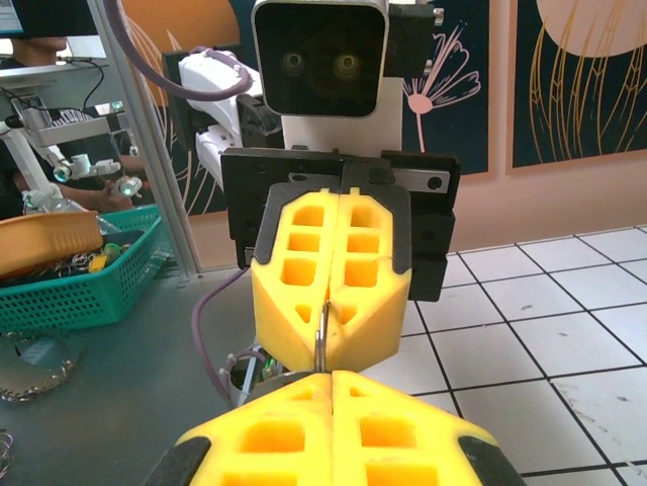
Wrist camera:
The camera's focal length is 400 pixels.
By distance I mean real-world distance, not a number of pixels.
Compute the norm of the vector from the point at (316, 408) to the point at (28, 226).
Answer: The actual distance between the point at (316, 408) and the point at (28, 226) is close to 68.0 cm.
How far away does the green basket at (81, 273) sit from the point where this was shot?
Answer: Seen from the camera, the green basket at (81, 273) lies at a depth of 61.2 cm.
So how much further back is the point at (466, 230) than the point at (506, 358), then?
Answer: Relative to the point at (506, 358), the point at (466, 230) is further back by 30.3 cm.
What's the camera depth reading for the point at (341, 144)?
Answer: The z-distance from the camera to the point at (341, 144) is 17.7 cm.
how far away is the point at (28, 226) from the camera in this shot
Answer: The depth of the point at (28, 226) is 58.9 cm.
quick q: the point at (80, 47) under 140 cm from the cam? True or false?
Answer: true
